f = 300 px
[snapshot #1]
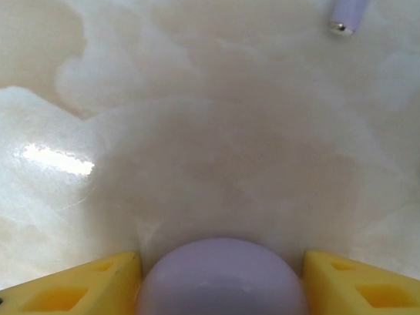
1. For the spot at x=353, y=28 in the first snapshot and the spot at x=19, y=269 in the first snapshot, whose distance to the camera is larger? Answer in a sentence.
Comparing the spot at x=353, y=28 in the first snapshot with the spot at x=19, y=269 in the first snapshot, the object at greater depth is the spot at x=19, y=269 in the first snapshot.
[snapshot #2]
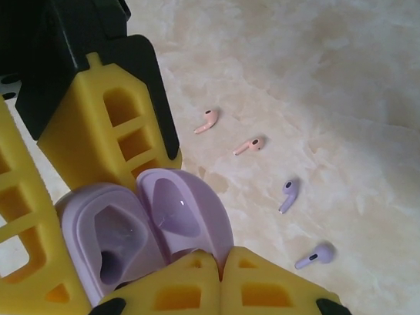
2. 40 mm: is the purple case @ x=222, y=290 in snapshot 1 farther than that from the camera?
Yes.
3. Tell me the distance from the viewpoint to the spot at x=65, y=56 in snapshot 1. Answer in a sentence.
The spot at x=65, y=56 in snapshot 1 sits 71 mm from the camera.
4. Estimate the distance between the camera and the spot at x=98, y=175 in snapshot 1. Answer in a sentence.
Looking through the camera, the spot at x=98, y=175 in snapshot 1 is about 83 mm away.
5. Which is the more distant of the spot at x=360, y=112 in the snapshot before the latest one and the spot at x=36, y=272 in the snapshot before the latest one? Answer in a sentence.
When the spot at x=360, y=112 in the snapshot before the latest one and the spot at x=36, y=272 in the snapshot before the latest one are compared by camera distance, the farther is the spot at x=36, y=272 in the snapshot before the latest one.
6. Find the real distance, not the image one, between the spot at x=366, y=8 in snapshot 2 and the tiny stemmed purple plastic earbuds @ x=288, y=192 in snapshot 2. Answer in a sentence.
From the spot at x=366, y=8 in snapshot 2 to the tiny stemmed purple plastic earbuds @ x=288, y=192 in snapshot 2 it is 227 mm.
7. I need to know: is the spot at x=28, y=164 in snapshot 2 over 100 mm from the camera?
No.
